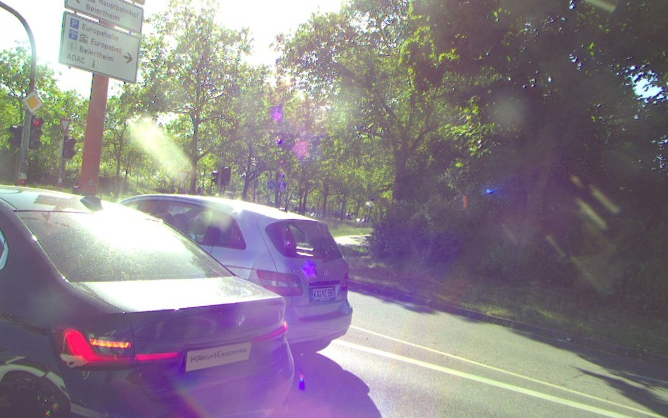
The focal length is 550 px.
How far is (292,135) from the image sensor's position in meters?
30.9

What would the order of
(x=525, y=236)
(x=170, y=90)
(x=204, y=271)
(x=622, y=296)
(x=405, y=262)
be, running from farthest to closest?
(x=170, y=90) → (x=405, y=262) → (x=525, y=236) → (x=622, y=296) → (x=204, y=271)

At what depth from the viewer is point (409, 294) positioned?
42.2 feet

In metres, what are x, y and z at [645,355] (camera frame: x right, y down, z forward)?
(5.09, 2.34, 9.54)

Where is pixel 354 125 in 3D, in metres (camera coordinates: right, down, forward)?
(1.02, -4.29, 29.72)

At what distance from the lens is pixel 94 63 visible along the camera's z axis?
12.6 m

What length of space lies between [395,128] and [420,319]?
1963 cm

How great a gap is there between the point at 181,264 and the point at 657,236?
13344 mm

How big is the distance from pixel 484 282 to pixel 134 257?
12.7 meters

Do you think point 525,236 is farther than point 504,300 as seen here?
Yes

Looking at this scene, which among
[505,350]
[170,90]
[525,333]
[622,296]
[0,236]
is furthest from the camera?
[170,90]

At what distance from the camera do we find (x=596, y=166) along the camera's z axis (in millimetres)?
16288

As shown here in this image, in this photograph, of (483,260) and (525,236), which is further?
(483,260)

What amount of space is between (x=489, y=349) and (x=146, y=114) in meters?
33.3

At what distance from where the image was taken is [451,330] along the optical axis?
9644 mm

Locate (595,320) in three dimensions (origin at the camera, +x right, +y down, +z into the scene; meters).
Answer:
(5.33, 2.21, 11.78)

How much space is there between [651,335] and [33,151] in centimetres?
1407

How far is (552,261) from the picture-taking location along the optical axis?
14.1 metres

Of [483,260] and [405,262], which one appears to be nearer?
[483,260]

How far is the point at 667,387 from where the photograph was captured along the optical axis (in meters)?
7.69

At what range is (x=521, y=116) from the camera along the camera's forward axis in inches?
477

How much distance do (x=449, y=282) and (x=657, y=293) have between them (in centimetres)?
455

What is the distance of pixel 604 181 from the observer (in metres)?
17.2
